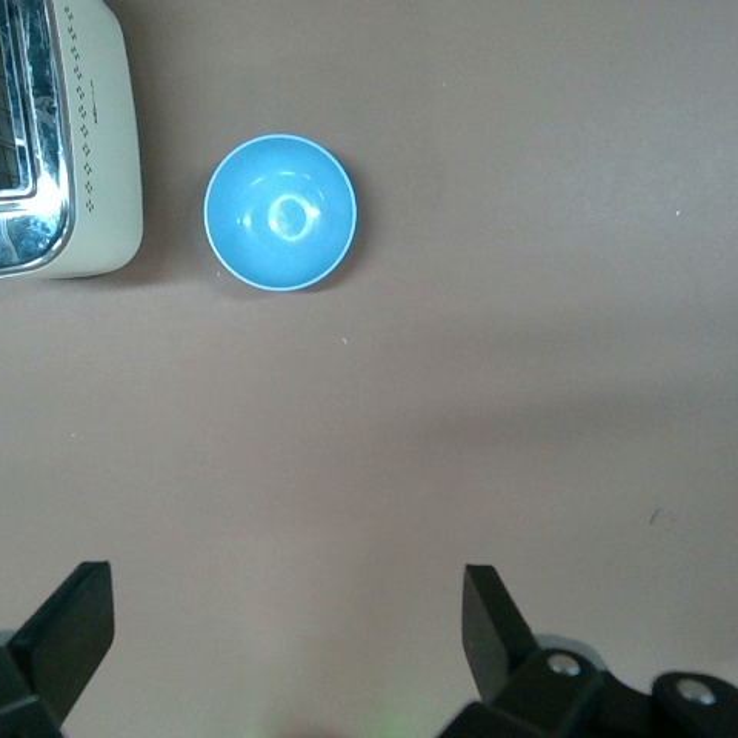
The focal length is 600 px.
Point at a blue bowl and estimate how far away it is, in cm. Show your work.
Location: (280, 203)
Endpoints: (280, 134), (280, 289)
Size in pixels = 289 - 134 = 155 px
True size ≈ 13.6 cm
Distance = focal length * true size / size in pixels = 600 * 13.6 / 155 = 52.6 cm
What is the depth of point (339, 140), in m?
0.563
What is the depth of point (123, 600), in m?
0.641
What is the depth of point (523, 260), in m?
0.574
